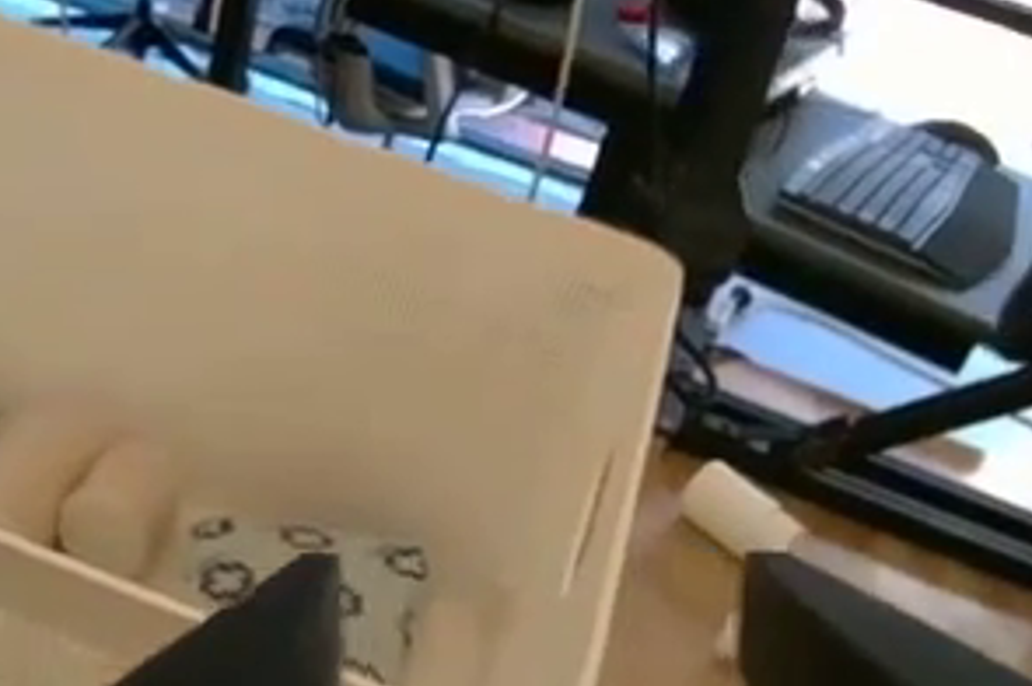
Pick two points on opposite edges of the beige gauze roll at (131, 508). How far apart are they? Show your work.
Physical span ≈ 4.6 cm
Edges: (81, 483), (169, 527)
Apparent span = √((169 − 81)² + (527 − 483)²) = 98 px
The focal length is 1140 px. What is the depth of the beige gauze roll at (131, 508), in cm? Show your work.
Depth = focal length × physical span ÷ apparent span = 1140 × 4.6 ÷ 98 = 53.5 cm
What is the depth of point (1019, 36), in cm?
312.1
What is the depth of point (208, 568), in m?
0.528
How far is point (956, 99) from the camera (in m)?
3.263
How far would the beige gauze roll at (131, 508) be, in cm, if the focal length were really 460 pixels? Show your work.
Depth = focal length × physical span ÷ apparent span = 460 × 4.6 ÷ 98 = 21.6 cm
